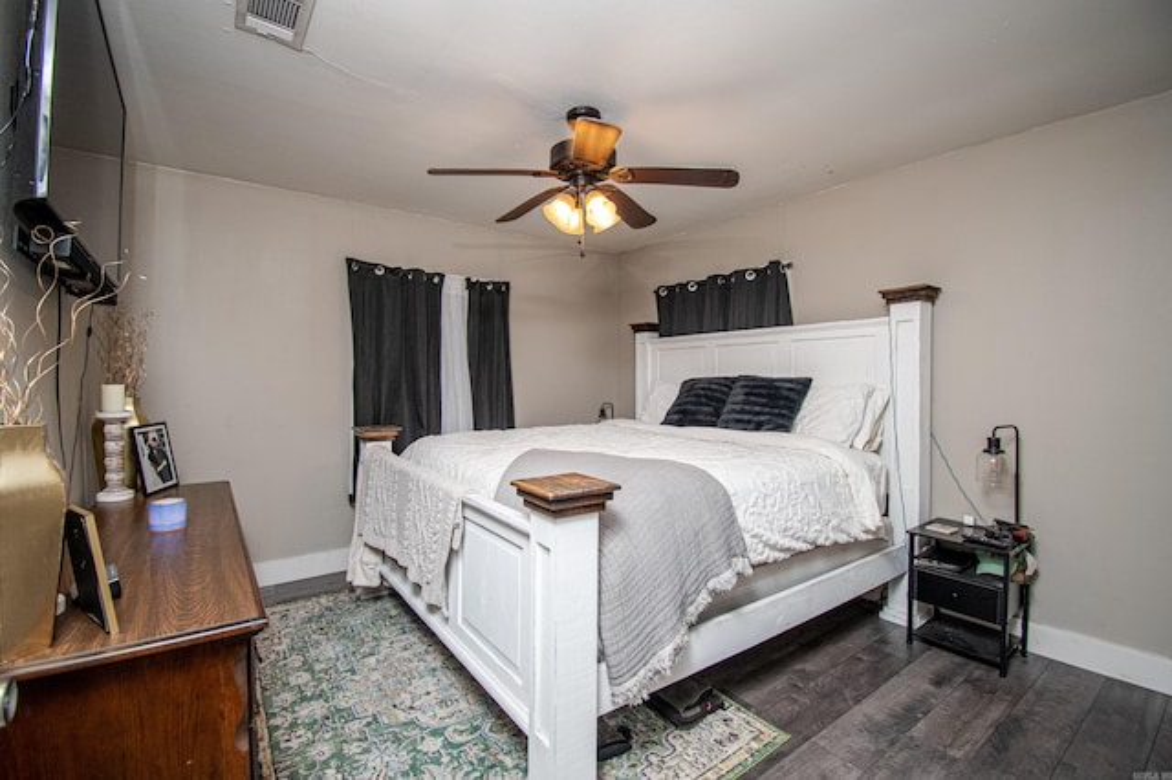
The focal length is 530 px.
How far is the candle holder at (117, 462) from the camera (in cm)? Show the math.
Edges: (115, 411), (115, 503)
Real size ≈ 34.5 cm
Size in the image = 503 - 411 = 92 px
Depth = focal length * real size / size in the image = 530 * 34.5 / 92 = 198.8 cm
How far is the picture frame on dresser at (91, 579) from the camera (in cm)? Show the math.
Edges: (85, 509), (105, 632)
Real size ≈ 22.3 cm
Size in the image = sqrt((105 - 85)^2 + (632 - 509)^2) = 125 px
Depth = focal length * real size / size in the image = 530 * 22.3 / 125 = 94.6 cm
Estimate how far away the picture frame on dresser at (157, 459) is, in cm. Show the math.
Edges: (144, 424), (159, 492)
Real size ≈ 29.1 cm
Size in the image = sqrt((159 - 144)^2 + (492 - 424)^2) = 70 px
Depth = focal length * real size / size in the image = 530 * 29.1 / 70 = 220.3 cm
